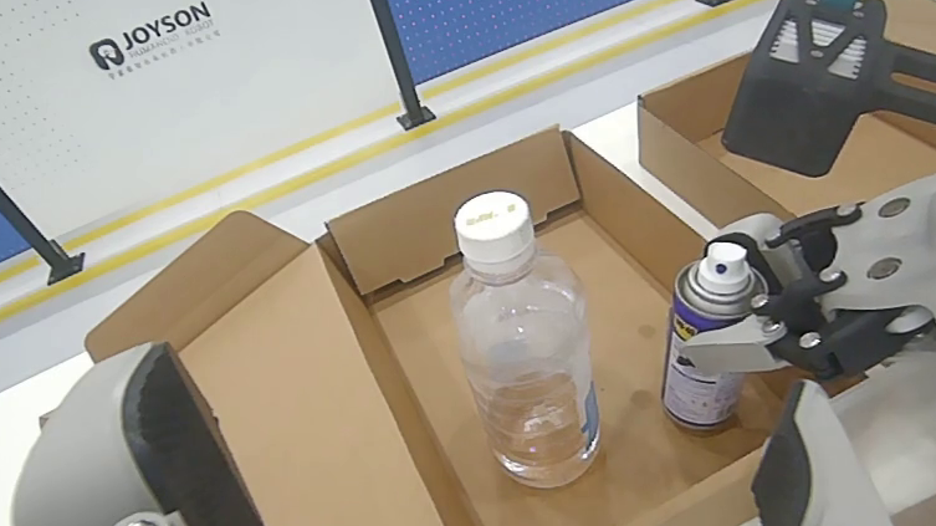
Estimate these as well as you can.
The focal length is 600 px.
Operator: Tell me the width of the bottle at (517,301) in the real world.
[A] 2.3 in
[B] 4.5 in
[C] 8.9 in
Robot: A
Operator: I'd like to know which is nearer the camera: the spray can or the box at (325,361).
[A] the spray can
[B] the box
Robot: A
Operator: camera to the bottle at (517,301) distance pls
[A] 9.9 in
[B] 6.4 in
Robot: A
